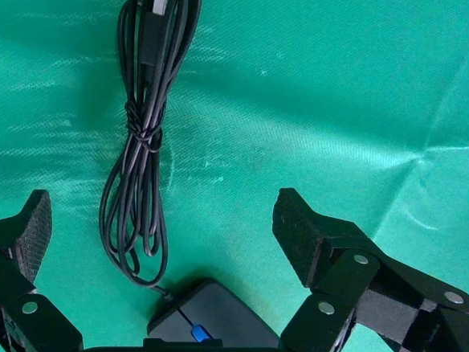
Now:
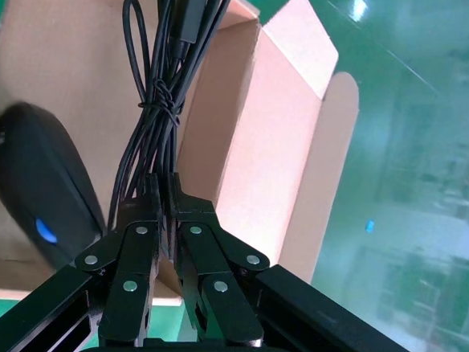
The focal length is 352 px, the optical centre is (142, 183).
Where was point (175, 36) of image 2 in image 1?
moved
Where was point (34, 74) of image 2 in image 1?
out of view
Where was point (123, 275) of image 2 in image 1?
on the gripper
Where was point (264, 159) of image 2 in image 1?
out of view
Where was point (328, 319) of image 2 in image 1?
on the gripper
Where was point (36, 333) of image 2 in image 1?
on the gripper
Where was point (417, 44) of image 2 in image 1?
out of view
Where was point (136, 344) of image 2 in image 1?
on the gripper
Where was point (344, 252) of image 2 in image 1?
out of view
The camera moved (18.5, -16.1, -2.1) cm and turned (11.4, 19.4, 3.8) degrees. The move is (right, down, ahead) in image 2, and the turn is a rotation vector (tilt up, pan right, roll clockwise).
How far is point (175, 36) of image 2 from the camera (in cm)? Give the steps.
Same point in image 1: it moved, so can't triangulate
Estimated depth ≈ 13.1 cm
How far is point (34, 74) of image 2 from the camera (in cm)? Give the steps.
Same point in image 1: out of view, so can't triangulate
Estimated depth ≈ 23.7 cm
